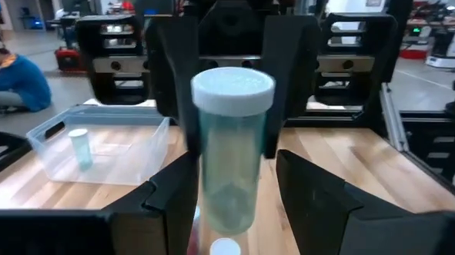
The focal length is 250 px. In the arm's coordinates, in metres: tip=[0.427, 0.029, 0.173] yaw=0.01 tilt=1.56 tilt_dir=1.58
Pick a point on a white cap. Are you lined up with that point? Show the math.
White cap: pixel (233, 92)
Where the gripper would land if it went straight down: (242, 161)
Gap right in the picture: about -0.005 m
Gap up in the picture: about -0.018 m, after correcting for the viewing angle (in raw pixels, the point is above the landing spot)
Picture right, in the arm's axes = (cos(yaw), sin(yaw)) = (cos(0.01), sin(0.01)) = (1.000, 0.010)
Picture up, in the arm's axes = (-sin(yaw), cos(yaw)) = (-0.010, 1.000)
Move = gap right * picture right + gap up * picture up = -0.005 * (1.000, 0.010) + (-0.018) * (-0.010, 1.000) = (-0.005, -0.018) m
Target = tip + move = (0.427, 0.029) + (-0.005, -0.018) = (0.422, 0.011) m
Distance to move = sqrt((-0.005)^2 + (-0.018)^2) = 0.019 m
Lined up (within 0.02 m)? 0.019 < 0.02, so yes
